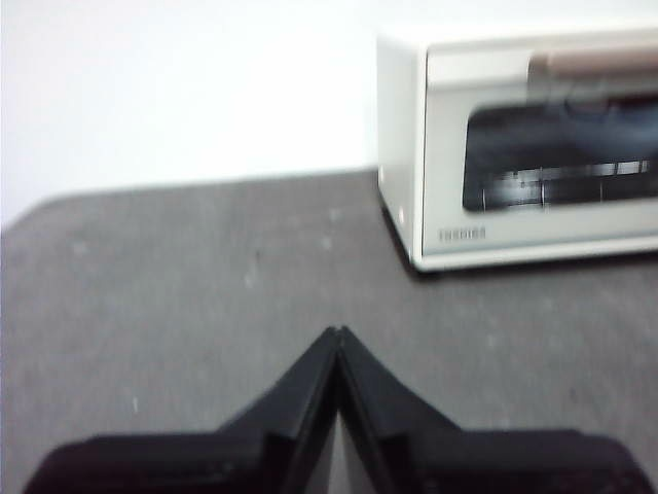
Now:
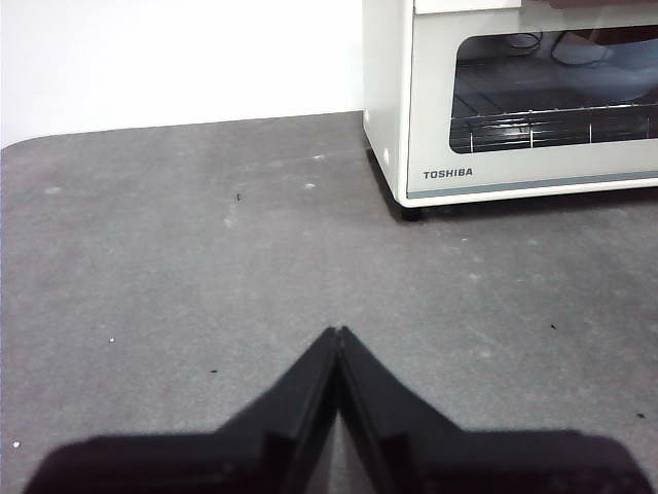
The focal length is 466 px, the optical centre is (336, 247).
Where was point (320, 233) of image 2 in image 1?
[337, 291]
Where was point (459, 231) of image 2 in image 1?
[474, 290]
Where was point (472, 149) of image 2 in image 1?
[484, 210]
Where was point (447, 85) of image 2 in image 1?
[459, 151]
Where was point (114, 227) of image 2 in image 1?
[138, 286]
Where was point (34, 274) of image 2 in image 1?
[60, 333]
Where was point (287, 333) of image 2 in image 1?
hidden
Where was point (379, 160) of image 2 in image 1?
[394, 218]
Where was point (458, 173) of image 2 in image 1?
[471, 233]
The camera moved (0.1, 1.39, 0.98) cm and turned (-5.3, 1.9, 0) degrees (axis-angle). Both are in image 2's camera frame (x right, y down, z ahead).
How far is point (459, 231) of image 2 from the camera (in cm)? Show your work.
Match in image 1: (474, 290)
Lens distortion: small
Corrected for the turn = (474, 290) rotated by (5.3, -1.9, 0) degrees = (457, 247)
Parallax in y = 247 - 231 = 16 px
Pixels from centre = 247 - 247 = 0 px
Depth = (focal length · move down - pixels from centre · move ahead) / parallax = (466 · 1.39 - 0 · 0.98) / 16 = (647.74 - 0) / 16 = 647.74 / 16 = 40.5 cm
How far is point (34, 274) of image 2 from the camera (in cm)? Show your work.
Match in image 1: (60, 333)
Lens distortion: small
Corrected for the turn = (60, 333) rotated by (5.3, -1.9, 0) degrees = (42, 290)
Parallax in y = 290 - 274 = 16 px
Pixels from centre = 290 - 247 = 43 px
Depth = (focal length · move down - pixels from centre · move ahead) / parallax = (466 · 1.39 - 43 · 0.98) / 16 = (647.74 - 42.14) / 16 = 605.6 / 16 = 37.9 cm
